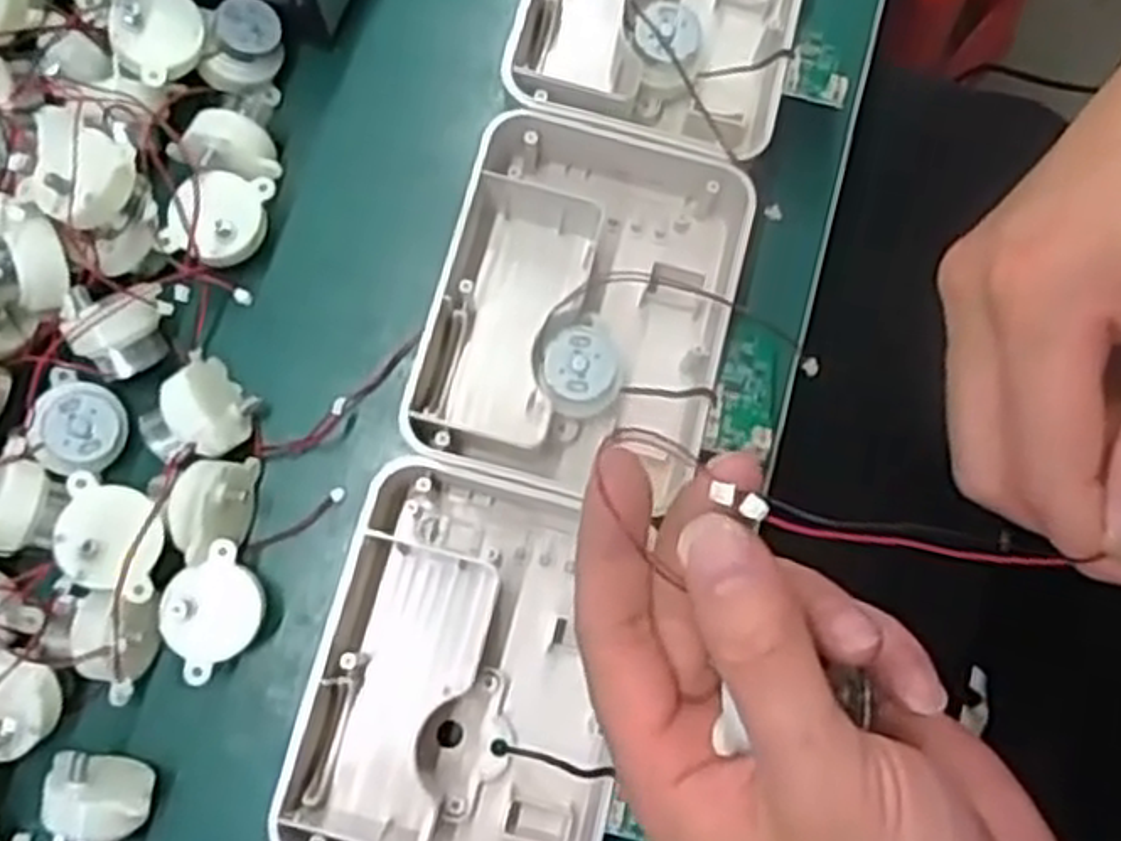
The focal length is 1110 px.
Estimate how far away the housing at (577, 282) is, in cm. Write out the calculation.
Opposite edges: (641, 136), (536, 486)
Physical size ≈ 12.9 cm
Size in pixels = sqrt((641 - 536)^2 + (486 - 136)^2) = 365 px
Distance from the camera = focal length * physical size / size in pixels = 1110 * 12.9 / 365 = 39.2 cm
